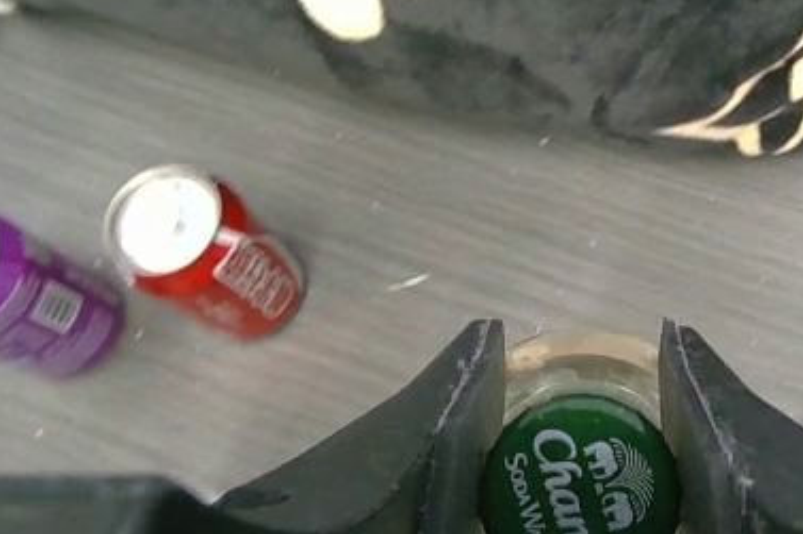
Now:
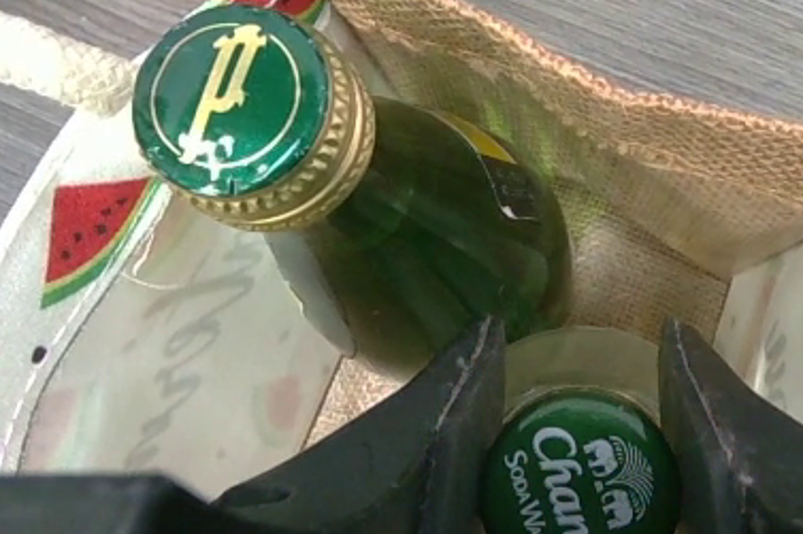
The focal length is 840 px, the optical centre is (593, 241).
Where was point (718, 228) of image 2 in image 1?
hidden
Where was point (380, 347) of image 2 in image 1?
out of view
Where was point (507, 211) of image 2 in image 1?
out of view
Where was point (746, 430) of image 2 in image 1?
on the gripper
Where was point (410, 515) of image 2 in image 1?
on the gripper
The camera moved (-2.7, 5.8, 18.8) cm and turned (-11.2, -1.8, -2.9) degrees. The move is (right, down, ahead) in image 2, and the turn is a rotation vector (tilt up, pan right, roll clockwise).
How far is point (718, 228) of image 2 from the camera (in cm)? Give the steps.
Same point in image 1: hidden, so can't triangulate
Depth ≈ 20.3 cm
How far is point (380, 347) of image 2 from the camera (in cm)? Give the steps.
Same point in image 1: out of view, so can't triangulate
Depth ≈ 16.8 cm
